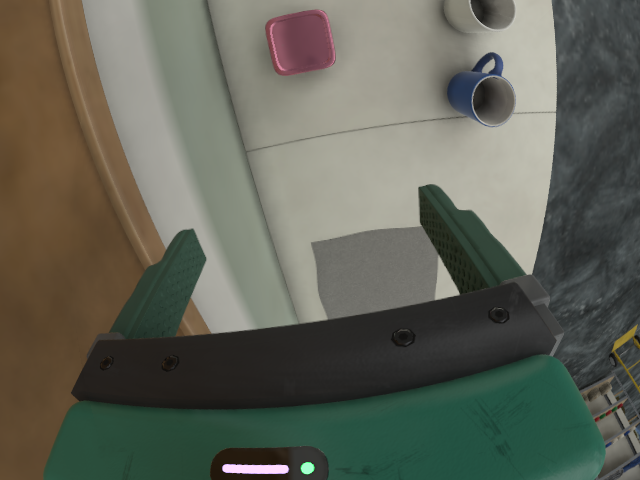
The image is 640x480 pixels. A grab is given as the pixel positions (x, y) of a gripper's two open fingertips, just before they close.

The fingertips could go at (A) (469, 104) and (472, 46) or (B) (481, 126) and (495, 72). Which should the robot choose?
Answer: B

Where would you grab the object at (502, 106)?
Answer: [[477, 125], [489, 70]]

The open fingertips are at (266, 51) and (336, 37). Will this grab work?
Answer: Yes

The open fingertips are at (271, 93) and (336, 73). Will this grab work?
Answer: No

